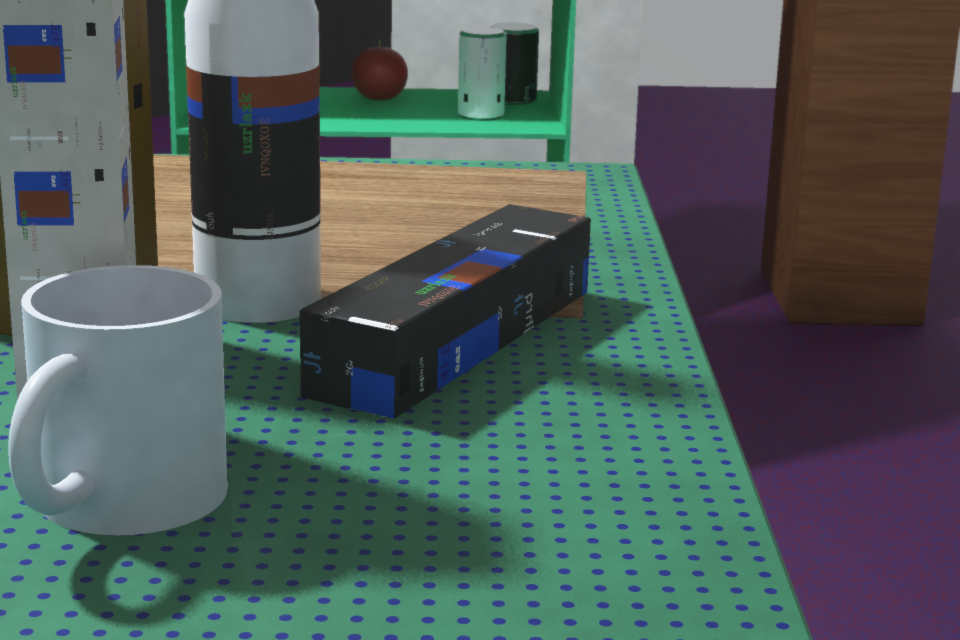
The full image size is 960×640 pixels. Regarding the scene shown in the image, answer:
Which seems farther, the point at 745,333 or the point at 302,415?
the point at 745,333

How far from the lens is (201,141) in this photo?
759 mm

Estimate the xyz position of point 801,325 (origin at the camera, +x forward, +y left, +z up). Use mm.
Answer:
(3317, -634, -11)

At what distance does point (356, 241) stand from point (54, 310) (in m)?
0.32

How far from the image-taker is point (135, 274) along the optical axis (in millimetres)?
613

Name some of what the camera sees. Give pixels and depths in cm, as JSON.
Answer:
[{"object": "mug", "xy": [121, 400], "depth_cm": 56.1}]

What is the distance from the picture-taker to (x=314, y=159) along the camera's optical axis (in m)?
0.77

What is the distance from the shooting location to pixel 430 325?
688mm

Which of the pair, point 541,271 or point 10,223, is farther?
point 541,271

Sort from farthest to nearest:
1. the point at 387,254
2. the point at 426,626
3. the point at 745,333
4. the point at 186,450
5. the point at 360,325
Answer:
1. the point at 745,333
2. the point at 387,254
3. the point at 360,325
4. the point at 186,450
5. the point at 426,626

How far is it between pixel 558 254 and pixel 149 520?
10.95 inches

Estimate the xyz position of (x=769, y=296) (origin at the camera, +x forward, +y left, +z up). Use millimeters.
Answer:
(3479, -599, 49)

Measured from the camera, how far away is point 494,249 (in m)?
0.76

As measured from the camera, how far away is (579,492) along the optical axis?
2.025 ft

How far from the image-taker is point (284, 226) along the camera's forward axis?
768 millimetres

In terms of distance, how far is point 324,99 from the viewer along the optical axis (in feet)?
8.13

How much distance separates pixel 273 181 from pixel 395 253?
13.7 centimetres

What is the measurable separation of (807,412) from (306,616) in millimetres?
2452
